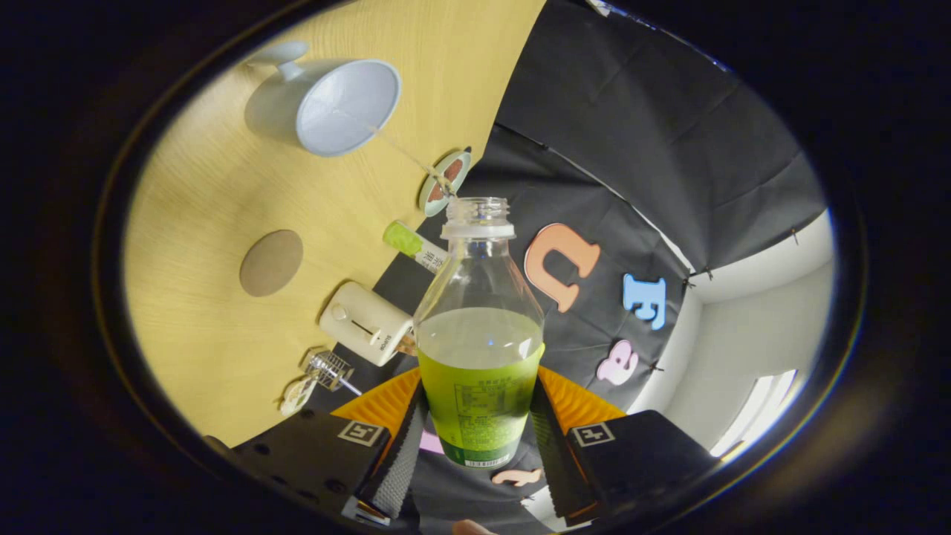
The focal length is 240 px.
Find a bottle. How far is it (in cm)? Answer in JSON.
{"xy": [477, 320], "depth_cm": 10.1}
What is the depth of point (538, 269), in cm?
82.4
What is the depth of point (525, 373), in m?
0.10
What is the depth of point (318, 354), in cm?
46.5
